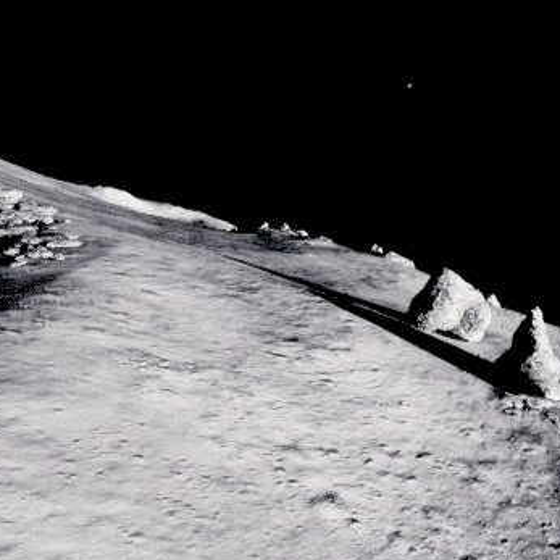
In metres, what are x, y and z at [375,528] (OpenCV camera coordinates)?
(3.60, 9.45, 18.63)

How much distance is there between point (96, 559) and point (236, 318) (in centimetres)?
2259

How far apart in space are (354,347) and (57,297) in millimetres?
20182

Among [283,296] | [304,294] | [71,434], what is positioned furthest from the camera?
[304,294]

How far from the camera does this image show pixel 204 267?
45.5 meters

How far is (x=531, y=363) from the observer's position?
37416 mm

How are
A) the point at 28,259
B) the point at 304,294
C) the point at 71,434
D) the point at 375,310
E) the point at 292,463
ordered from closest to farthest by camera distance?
the point at 71,434, the point at 292,463, the point at 28,259, the point at 304,294, the point at 375,310

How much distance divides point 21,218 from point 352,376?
29636 mm

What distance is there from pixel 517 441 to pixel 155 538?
79.4 ft

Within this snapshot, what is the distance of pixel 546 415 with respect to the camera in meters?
34.6

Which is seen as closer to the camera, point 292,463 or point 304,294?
point 292,463

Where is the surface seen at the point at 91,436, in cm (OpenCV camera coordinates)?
(-624, 528, 1698)

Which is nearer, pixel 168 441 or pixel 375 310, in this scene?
pixel 168 441

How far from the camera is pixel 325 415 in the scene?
1022 inches

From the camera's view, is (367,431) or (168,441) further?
(367,431)

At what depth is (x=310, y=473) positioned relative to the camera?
20561 millimetres

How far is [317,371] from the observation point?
30.9 metres

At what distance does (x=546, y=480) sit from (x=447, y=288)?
25474 millimetres

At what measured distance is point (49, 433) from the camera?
16.2m

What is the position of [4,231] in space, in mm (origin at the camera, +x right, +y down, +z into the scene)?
(-19984, -3260, 38719)

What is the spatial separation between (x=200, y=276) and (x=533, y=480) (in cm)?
2709

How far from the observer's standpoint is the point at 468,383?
1460 inches

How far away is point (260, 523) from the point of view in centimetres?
1644
